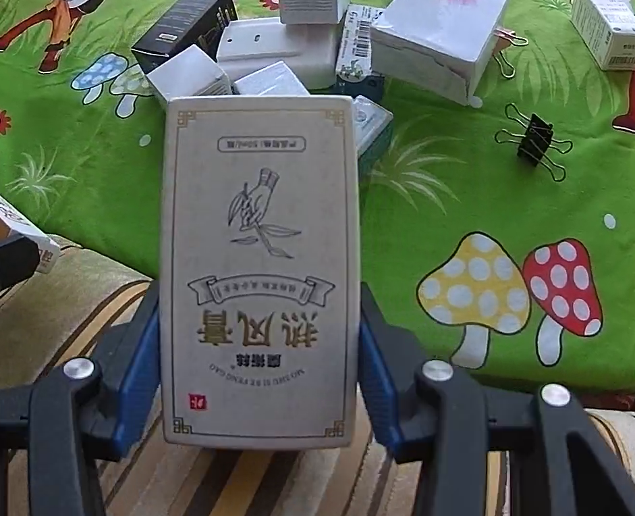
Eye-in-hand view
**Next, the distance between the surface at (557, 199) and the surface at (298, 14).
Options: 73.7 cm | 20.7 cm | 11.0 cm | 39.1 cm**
20.7 cm

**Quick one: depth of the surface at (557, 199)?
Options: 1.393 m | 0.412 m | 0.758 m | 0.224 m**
0.224 m

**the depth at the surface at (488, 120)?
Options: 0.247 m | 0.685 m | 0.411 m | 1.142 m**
0.247 m

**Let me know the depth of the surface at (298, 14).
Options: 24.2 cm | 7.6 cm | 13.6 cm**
24.2 cm

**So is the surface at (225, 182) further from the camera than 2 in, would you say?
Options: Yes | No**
Yes

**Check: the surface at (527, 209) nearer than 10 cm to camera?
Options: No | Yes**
No

